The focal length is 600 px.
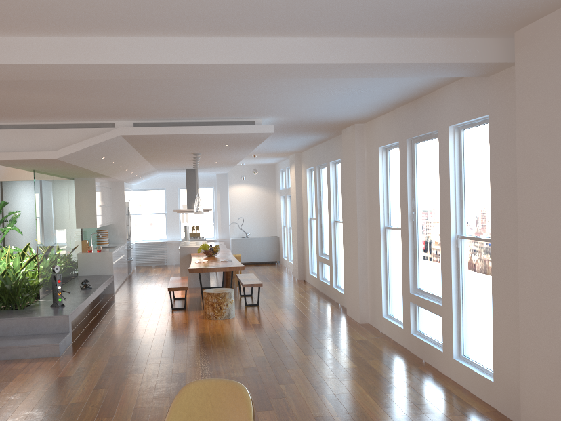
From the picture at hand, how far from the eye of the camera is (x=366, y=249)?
26.8ft

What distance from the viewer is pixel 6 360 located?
21.9 feet

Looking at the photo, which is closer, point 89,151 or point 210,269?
point 89,151

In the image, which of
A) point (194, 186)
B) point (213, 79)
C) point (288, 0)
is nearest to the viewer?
point (288, 0)

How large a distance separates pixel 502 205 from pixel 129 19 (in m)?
2.99

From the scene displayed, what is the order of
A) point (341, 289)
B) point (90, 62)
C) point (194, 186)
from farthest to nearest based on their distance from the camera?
point (194, 186) → point (341, 289) → point (90, 62)

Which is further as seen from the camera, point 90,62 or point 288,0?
point 90,62

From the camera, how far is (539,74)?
3.87 m

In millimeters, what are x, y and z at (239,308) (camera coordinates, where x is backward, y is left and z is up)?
(-9576, 657, -1573)

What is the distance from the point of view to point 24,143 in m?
6.92

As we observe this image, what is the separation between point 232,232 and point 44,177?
7.77 m

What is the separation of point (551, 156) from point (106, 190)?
10.8 m

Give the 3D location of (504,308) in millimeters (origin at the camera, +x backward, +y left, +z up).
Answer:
(-4618, -1708, -745)

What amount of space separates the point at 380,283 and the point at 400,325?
2.49ft

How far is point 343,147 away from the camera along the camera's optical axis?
344 inches

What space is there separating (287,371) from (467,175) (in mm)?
2558

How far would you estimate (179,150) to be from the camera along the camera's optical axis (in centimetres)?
914

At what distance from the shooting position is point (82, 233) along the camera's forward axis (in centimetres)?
1229

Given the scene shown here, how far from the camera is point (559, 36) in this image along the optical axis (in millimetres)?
3651

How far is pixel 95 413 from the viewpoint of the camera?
16.1 ft

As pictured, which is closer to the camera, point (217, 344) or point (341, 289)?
point (217, 344)

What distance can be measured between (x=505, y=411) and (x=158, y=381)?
3.12 meters

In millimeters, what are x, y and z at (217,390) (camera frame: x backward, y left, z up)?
(-3241, 341, -976)
